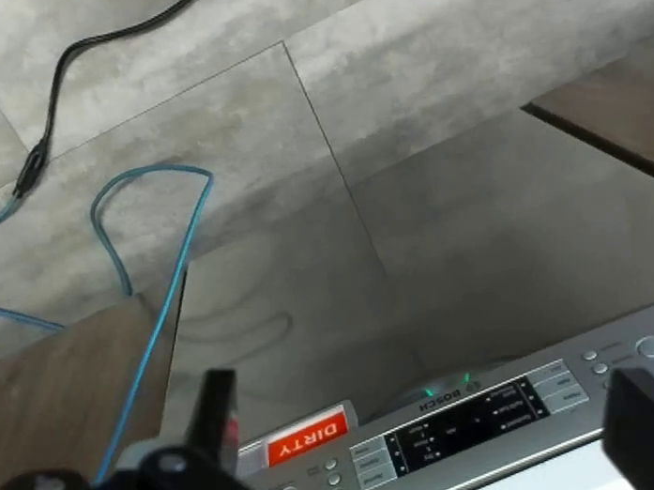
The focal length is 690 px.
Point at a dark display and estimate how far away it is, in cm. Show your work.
Location: (489, 416)
Edges: (390, 455), (537, 395)
Apparent size = √((537 - 390)² + (455 - 395)²) = 159 px
True size ≈ 11.8 cm
Depth = focal length × true size / apparent size = 690 × 11.8 / 159 = 51.2 cm
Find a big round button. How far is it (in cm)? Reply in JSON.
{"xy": [651, 345], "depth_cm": 50.3}
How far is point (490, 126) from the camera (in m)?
1.049
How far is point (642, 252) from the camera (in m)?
0.619
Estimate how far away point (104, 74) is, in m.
1.080
